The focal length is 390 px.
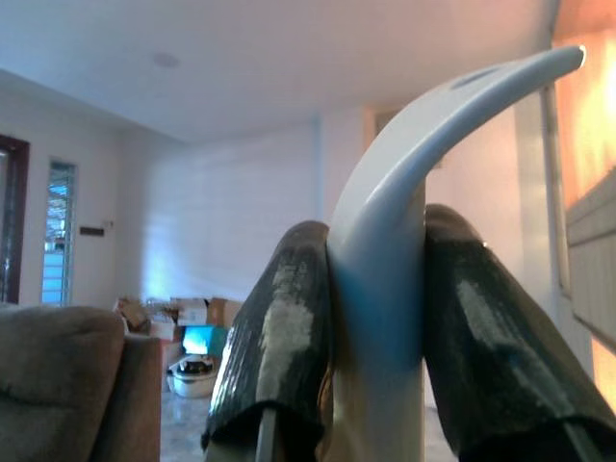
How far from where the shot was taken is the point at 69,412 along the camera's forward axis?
84.7 centimetres

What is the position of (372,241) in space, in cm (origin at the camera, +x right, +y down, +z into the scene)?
(1.2, 0.3, 7.0)

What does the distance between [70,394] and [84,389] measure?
0.026 meters

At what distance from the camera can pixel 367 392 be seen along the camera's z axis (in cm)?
8.3

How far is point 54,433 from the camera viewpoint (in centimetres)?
83.0

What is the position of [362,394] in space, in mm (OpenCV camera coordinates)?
(12, 36, 83)

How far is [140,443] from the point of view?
3.060ft

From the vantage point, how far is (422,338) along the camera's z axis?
0.078 metres

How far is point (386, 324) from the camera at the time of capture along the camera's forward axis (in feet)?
0.249

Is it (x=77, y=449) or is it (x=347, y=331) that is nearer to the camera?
(x=347, y=331)

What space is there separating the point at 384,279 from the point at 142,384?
3.449 feet

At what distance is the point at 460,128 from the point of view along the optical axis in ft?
0.214

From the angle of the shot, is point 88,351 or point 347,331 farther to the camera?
point 88,351

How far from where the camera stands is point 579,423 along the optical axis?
6.6 cm

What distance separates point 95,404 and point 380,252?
1022 millimetres

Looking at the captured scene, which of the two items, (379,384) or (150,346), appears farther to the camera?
(150,346)

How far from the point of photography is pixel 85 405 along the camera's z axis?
86.1 cm

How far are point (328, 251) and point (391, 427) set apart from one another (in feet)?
0.140

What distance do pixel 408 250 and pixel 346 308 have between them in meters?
0.017

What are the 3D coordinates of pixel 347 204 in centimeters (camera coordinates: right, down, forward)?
(0.8, -0.4, 7.6)

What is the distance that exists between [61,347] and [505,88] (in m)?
1.046
